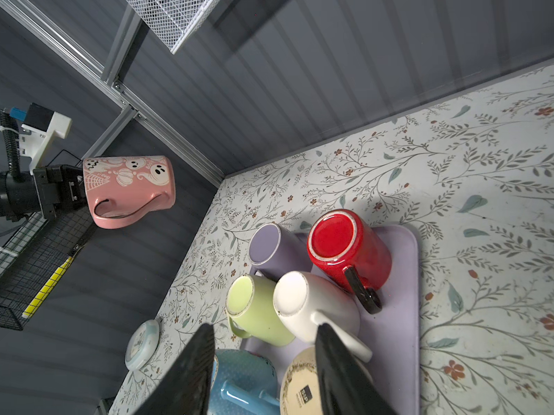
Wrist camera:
<question>Find the distance between the small clock at (141, 345) and the camera.</question>
<answer>roughly 575 millimeters</answer>
<question>How far is pixel (262, 371) from me, looking through this camera?</question>
<answer>roughly 332 millimeters</answer>
<question>Is pixel (310, 53) less than 210 millimeters from the camera?</question>
<answer>no</answer>
<question>Work out whether pixel (353, 160) or pixel (503, 139) is the more distant one.</question>
<answer>pixel (353, 160)</answer>
<question>Please estimate how far pixel (157, 311) lies from the small clock at (141, 345).</question>
<answer>roughly 176 millimeters</answer>
<question>Identify whichever of pixel (157, 311) and pixel (456, 218) lies farther from the camera.</question>
<answer>pixel (157, 311)</answer>
<question>Quick one: depth of pixel (451, 254)?</question>
<answer>roughly 295 millimeters</answer>
